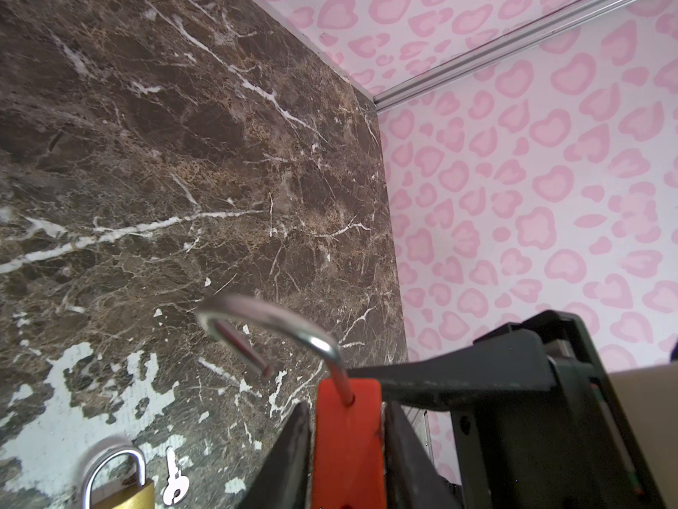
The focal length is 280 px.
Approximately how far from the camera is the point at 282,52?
0.43 metres

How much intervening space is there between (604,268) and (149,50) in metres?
0.81

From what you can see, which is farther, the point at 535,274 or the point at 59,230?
the point at 535,274

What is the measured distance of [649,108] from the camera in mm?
515

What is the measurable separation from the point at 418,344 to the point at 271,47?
0.72 m

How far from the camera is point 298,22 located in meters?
0.49

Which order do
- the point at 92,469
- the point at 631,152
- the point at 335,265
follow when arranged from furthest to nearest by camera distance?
the point at 631,152, the point at 335,265, the point at 92,469

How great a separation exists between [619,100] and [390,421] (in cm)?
76.4

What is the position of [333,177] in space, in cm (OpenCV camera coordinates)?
(-1.1, -12.9, 51.6)

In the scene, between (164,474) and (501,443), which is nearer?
(501,443)

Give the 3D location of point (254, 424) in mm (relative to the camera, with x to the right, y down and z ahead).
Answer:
(-95, 177, 320)

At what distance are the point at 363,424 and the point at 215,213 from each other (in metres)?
0.28

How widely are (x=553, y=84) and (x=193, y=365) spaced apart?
2.604ft

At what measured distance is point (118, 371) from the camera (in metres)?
0.23

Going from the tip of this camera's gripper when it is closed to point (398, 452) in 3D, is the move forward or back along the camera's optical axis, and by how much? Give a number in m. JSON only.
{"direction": "back", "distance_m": 0.023}

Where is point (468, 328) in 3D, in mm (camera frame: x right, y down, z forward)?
(334, 178, 724)

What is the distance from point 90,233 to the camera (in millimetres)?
220

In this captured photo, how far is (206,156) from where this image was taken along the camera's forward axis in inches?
12.14

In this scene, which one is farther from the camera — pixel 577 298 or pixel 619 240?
pixel 577 298

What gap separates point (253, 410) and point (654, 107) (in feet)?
2.69

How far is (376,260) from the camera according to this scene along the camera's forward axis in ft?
2.05

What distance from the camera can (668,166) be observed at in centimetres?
50.9

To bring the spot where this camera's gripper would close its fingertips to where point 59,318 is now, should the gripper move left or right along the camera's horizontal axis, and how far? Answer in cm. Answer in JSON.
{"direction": "left", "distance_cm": 19.5}

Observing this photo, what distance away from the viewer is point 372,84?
0.70 metres

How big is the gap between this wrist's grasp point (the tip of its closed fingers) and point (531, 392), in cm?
7.2

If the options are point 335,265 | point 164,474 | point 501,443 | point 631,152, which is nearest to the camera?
point 501,443

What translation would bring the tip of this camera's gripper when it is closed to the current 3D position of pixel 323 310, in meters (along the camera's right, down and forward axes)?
(-0.025, 0.032, 0.356)
